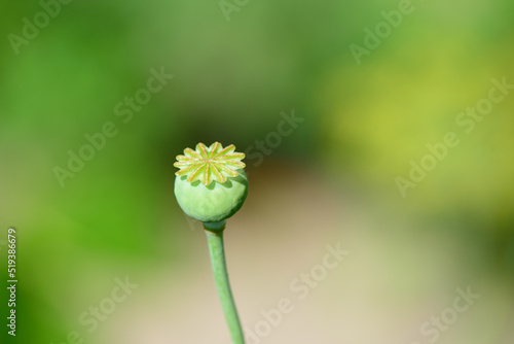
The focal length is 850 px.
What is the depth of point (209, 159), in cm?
38.6
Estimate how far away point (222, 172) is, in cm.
38.0
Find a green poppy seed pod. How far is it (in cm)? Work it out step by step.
Location: (211, 183)
Edge pixels: (211, 144), (213, 229)
Apparent size = √((213 − 211)² + (229 − 144)²) = 85 px
Physical size ≈ 3.8 cm
Depth = focal length × physical size ÷ apparent size = 850 × 3.8 ÷ 85 = 38.0 cm
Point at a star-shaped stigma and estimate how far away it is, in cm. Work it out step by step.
Location: (210, 163)
Edge pixels: (173, 165), (244, 158)
Apparent size = √((244 − 173)² + (165 − 158)²) = 71 px
Physical size ≈ 3.2 cm
Depth = focal length × physical size ÷ apparent size = 850 × 3.2 ÷ 71 = 38.3 cm
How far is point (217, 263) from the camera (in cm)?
37.3
